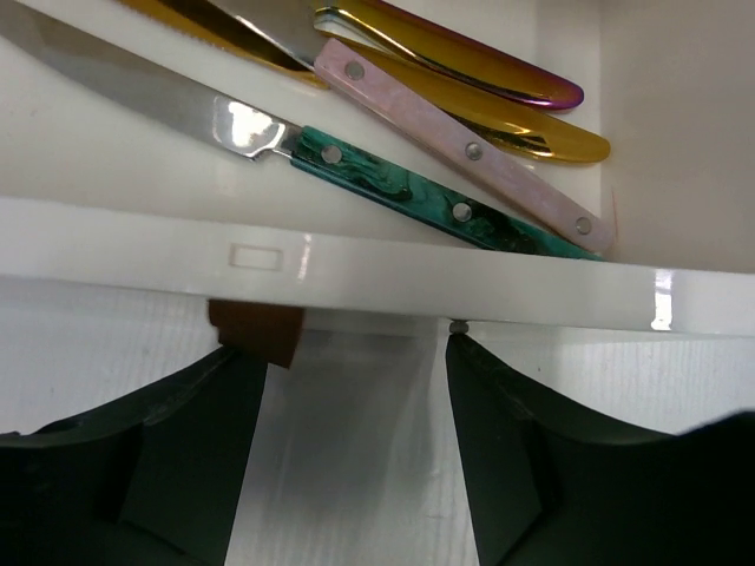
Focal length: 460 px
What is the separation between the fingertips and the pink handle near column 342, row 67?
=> 9.0 cm
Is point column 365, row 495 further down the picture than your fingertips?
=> yes
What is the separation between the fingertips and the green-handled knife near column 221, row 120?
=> 8.4 cm
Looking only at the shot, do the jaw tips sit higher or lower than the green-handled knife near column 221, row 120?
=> lower
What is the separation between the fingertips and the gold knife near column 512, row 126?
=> 9.3 cm
